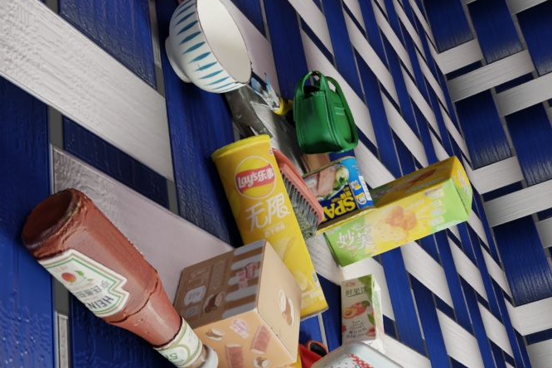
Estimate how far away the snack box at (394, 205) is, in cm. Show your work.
Edge pixels: (326, 241), (470, 182)
True span across the line of sight ~ 24.0 cm
Apparent span = sqrt((470 - 326)**2 + (241 - 182)**2) = 156 px
Focal length ~ 760 px
Distance from the camera = focal length * true span / apparent span = 760 * 24.0 / 156 = 116.9 cm
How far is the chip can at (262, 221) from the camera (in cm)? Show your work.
Edge pixels: (238, 139), (304, 317)
True span across the line of sight ~ 21.8 cm
Apparent span = sqrt((304 - 238)**2 + (317 - 139)**2) = 190 px
Distance from the camera = focal length * true span / apparent span = 760 * 21.8 / 190 = 87.2 cm
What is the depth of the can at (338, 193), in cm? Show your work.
Edge pixels: (318, 227), (374, 204)
True span across the line of sight ~ 8.6 cm
Apparent span = sqrt((374 - 318)**2 + (227 - 204)**2) = 61 px
Distance from the camera = focal length * true span / apparent span = 760 * 8.6 / 61 = 107.1 cm
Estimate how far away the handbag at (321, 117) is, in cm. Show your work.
Edge pixels: (317, 71), (317, 154)
True span across the line of sight ~ 12.2 cm
Apparent span = 154 - 71 = 83 px
Distance from the camera = focal length * true span / apparent span = 760 * 12.2 / 83 = 111.7 cm
